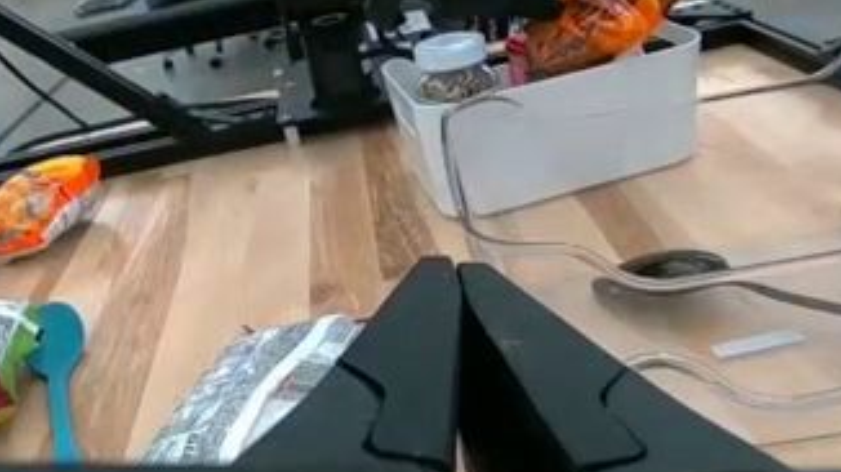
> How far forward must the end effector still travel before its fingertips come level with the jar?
414mm
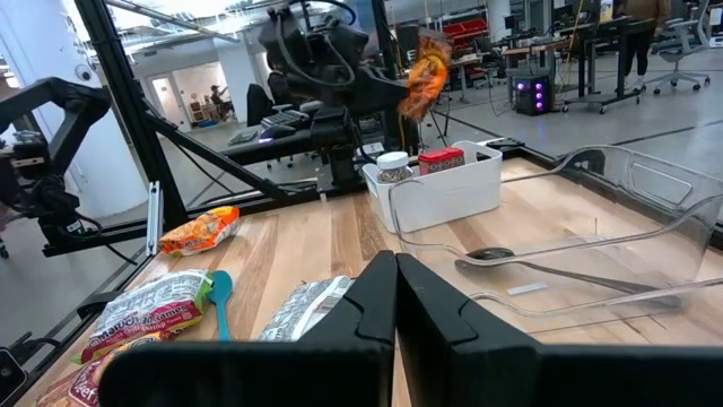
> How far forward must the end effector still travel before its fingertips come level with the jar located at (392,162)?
411mm
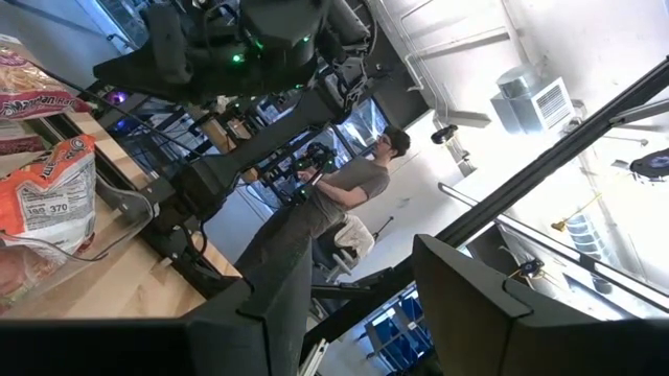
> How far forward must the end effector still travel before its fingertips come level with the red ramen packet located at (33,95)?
216mm
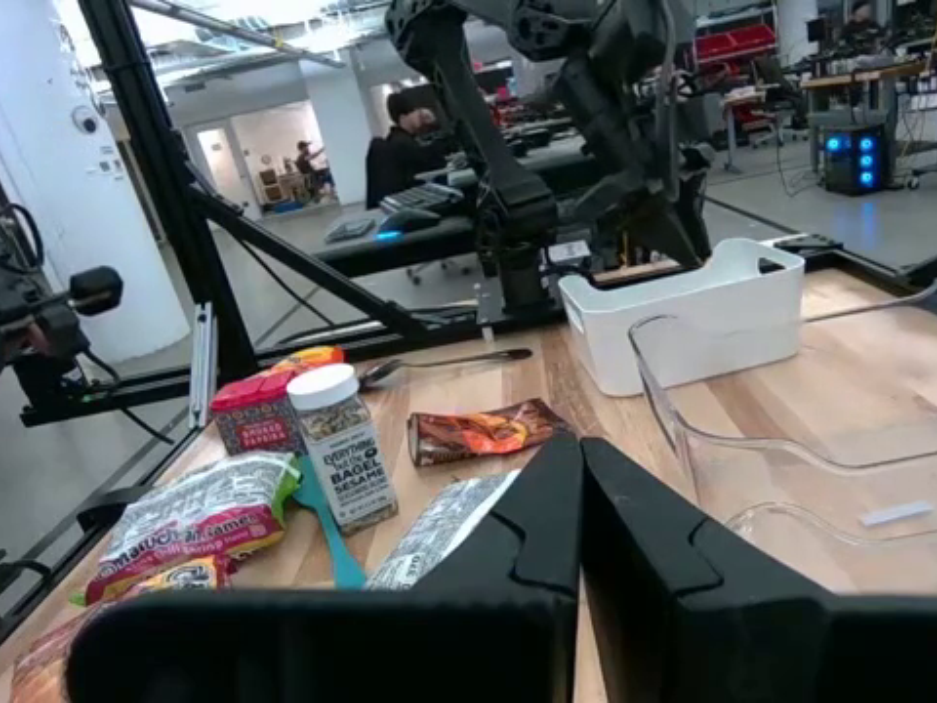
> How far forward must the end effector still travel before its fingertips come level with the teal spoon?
308mm
